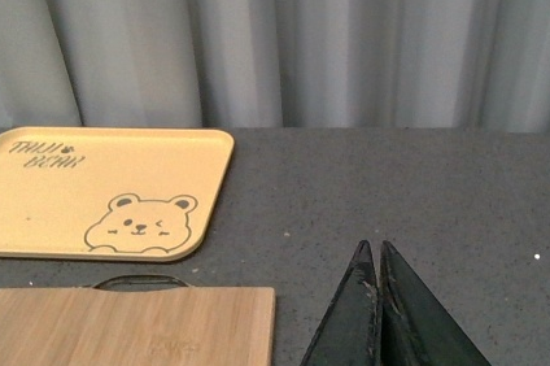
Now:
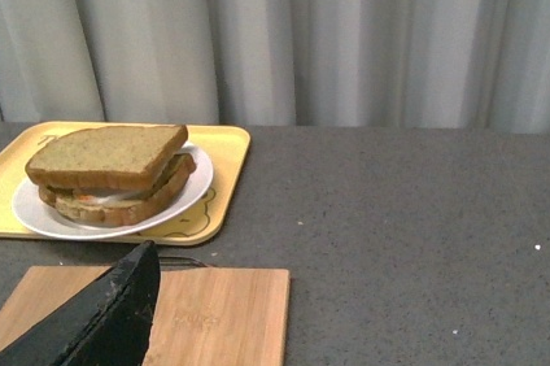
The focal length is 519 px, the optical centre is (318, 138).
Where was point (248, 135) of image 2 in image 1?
[231, 138]
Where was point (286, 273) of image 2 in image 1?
[271, 291]
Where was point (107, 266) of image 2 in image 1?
[78, 287]
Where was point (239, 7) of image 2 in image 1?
[220, 4]
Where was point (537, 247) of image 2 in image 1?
[537, 256]
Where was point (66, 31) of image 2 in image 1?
[37, 32]
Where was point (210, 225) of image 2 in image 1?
[191, 238]
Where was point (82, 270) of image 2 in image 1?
[52, 292]
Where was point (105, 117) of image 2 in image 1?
[82, 120]
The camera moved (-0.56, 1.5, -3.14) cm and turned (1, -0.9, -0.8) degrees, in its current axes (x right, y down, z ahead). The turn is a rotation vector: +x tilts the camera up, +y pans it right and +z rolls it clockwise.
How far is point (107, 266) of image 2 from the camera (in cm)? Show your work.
Match in image 1: (78, 287)
Lens distortion: small
With the camera's turn undone = (78, 287) rotated by (-1, 0.9, 0.8) degrees = (85, 292)
Disparity in y = 292 - 266 = 26 px
Pixels from centre = 292 - 138 = 154 px
Depth = (focal length × move down - pixels from centre × move ahead) / disparity = (519 × 1.5 - 154 × (-3.14)) / 26 = (778.5 - (-483.56)) / 26 = 1262.06 / 26 = 48.5 cm
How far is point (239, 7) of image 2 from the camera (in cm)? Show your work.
Match in image 1: (220, 4)
Lens distortion: small
With the camera's turn undone = (220, 4) rotated by (-1, 0.9, 0.8) degrees = (231, 13)
Disparity in x = 231 - 239 = -8 px, too small to triangulate
Depth by eye ≈ 66.1 cm
